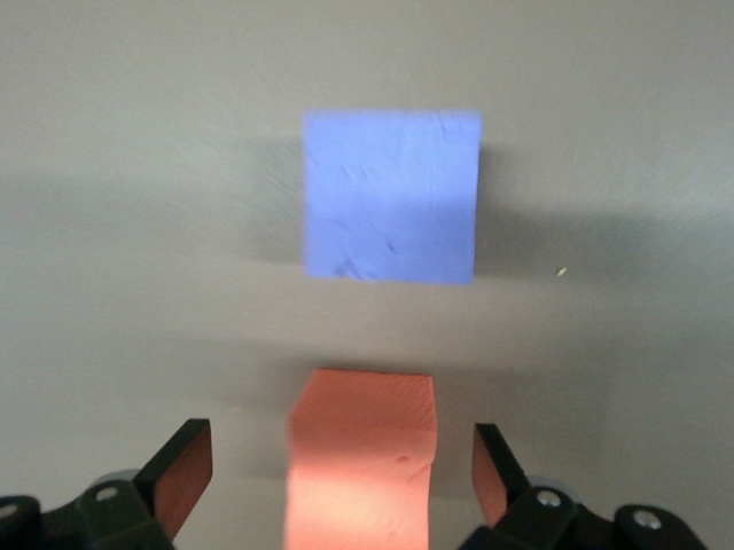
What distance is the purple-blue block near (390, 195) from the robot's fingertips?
9 cm.
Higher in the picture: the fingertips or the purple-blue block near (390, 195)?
The purple-blue block near (390, 195).
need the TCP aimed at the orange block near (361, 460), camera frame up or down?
Down.
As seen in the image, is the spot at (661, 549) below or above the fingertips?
Below.
